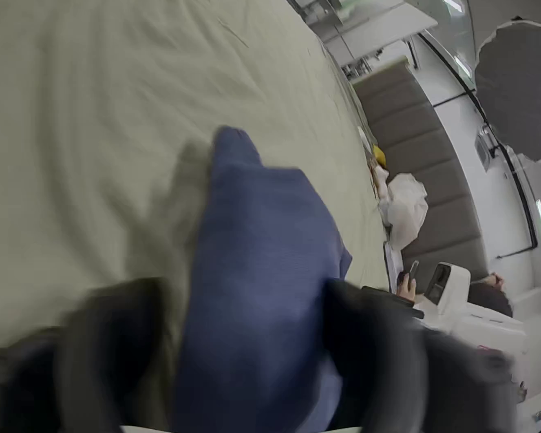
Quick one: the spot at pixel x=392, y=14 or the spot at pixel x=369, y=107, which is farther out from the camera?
the spot at pixel x=392, y=14
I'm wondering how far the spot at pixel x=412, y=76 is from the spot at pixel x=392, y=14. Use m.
about 2.520 metres
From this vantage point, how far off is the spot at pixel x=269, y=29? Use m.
about 0.343 metres
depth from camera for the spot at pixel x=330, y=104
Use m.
about 0.515 metres
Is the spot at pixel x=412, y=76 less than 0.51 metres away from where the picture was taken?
no
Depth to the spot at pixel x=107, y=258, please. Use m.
about 0.087 metres
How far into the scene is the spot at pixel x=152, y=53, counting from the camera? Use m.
about 0.122 metres
